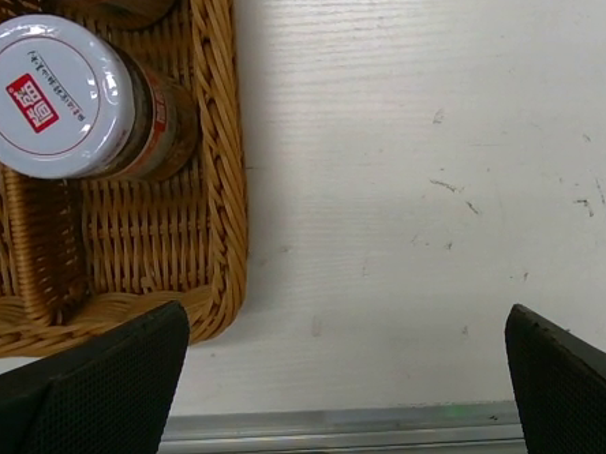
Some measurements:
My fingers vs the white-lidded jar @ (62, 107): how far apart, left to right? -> Left 11.0 cm.
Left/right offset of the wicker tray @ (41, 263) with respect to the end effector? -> Left 15.8 cm.
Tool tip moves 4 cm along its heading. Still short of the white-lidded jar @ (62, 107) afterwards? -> Yes.
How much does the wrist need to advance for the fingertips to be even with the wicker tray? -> Approx. 8.3 cm.
